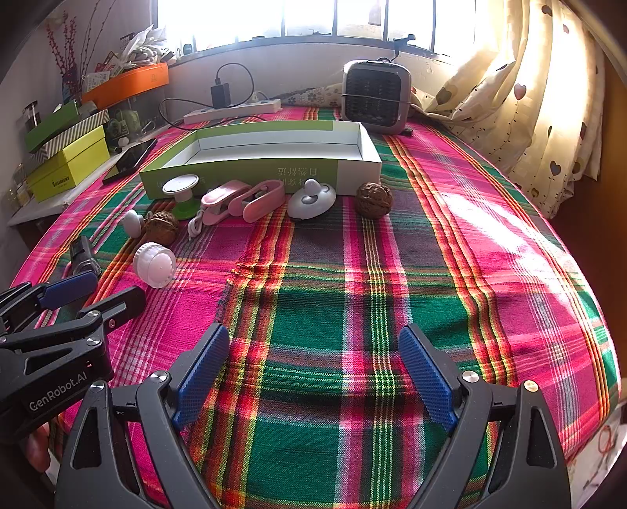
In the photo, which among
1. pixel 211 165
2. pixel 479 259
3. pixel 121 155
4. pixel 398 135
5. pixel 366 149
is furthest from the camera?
pixel 121 155

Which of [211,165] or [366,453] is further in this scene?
[211,165]

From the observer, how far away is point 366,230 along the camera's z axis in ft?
0.58

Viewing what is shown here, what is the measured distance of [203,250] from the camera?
0.16 metres

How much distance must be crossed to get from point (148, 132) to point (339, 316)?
2.419 feet

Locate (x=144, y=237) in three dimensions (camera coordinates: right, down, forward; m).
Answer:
(-0.148, -0.022, 0.175)

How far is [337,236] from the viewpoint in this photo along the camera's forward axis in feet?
0.57

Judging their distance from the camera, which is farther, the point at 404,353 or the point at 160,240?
the point at 160,240

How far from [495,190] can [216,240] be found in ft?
1.11

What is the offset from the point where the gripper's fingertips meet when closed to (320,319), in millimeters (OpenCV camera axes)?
(4, -6, -3)

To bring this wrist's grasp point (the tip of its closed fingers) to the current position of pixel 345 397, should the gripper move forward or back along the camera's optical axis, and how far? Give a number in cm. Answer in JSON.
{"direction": "back", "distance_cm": 3.4}

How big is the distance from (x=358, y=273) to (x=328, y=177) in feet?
0.31

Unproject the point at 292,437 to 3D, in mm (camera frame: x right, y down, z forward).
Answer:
(-8, 75, 83)

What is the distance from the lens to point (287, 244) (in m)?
0.17

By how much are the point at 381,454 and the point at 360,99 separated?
0.44 m

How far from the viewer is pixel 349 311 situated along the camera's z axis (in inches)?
5.04

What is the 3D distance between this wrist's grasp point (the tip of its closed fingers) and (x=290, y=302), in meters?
0.02

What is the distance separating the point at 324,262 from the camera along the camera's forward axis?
0.15 m

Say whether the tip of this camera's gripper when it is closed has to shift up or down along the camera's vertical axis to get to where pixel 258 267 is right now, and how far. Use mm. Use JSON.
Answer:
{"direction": "up", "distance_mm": 34}

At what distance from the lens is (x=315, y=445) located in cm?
8.1

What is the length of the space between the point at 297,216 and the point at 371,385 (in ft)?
0.41

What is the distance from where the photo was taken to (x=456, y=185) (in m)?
0.24

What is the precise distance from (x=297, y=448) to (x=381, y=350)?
63mm

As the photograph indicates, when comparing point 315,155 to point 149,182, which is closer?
point 149,182

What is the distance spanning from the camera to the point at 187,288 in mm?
138

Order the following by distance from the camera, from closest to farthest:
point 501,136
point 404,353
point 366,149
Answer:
point 404,353 → point 366,149 → point 501,136

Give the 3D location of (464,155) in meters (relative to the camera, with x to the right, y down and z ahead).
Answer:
(0.270, -0.190, 0.333)
